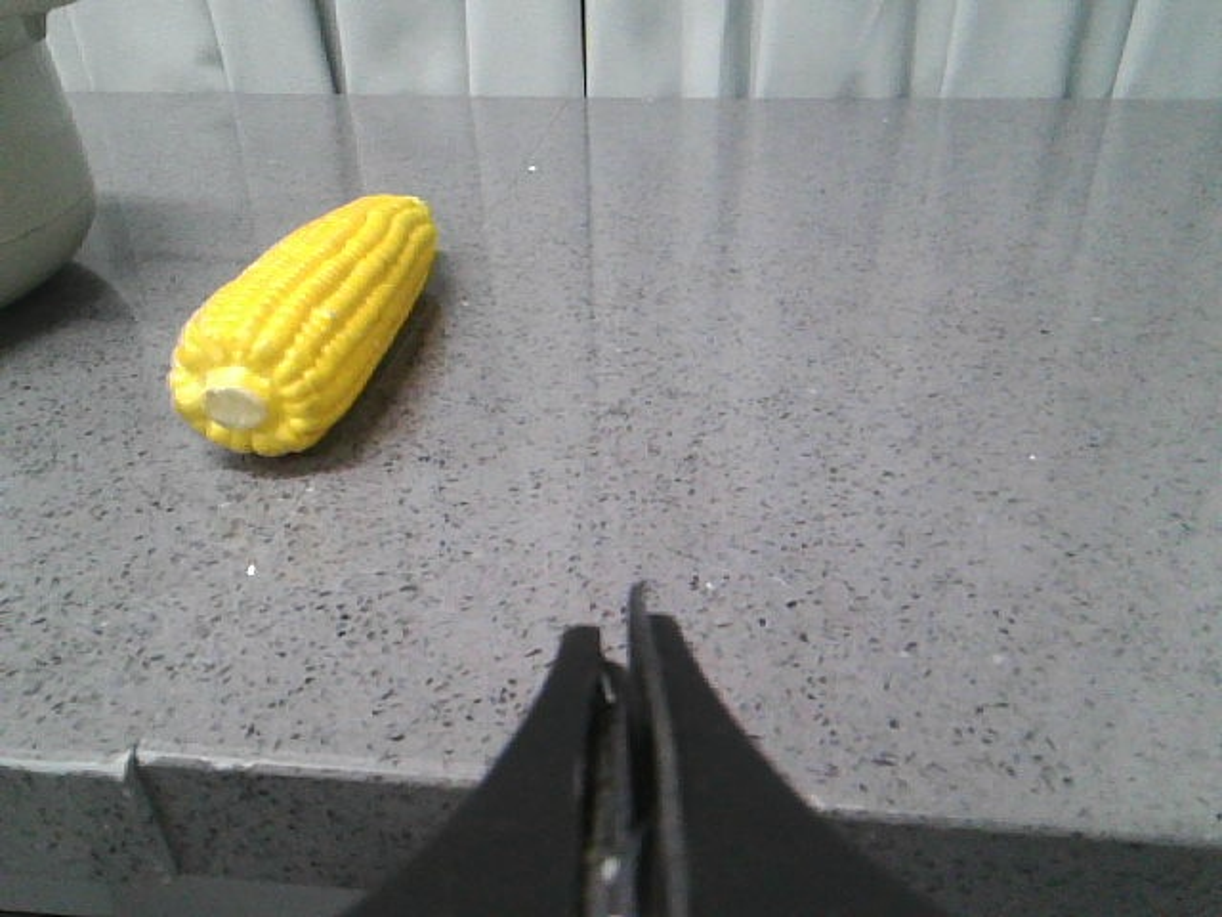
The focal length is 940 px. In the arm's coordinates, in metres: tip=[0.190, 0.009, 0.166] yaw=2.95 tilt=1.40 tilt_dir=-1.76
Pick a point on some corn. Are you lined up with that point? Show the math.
Corn: at (308, 327)
Going straight down, the gripper lands: below the picture
Gap right in the picture ≈ -0.090 m
Gap up in the picture ≈ 0.165 m
Picture right, in the arm's axes = (cos(yaw), sin(yaw)) = (cos(2.95), sin(2.95)) = (-0.982, 0.190)
Picture up, in the arm's axes = (-sin(yaw), cos(yaw)) = (-0.190, -0.982)
Move = gap right · picture right + gap up · picture up = -0.090 · (-0.982, 0.190) + 0.165 · (-0.190, -0.982) = (0.057, -0.179) m
New position = tip + move = (0.190, 0.009) + (0.057, -0.179) = (0.247, -0.170) m
Length of the move = √(0.057² + (-0.179)²) = 0.188 m
Lined up (within 0.02 m)? 0.188 ≥ 0.02, so no
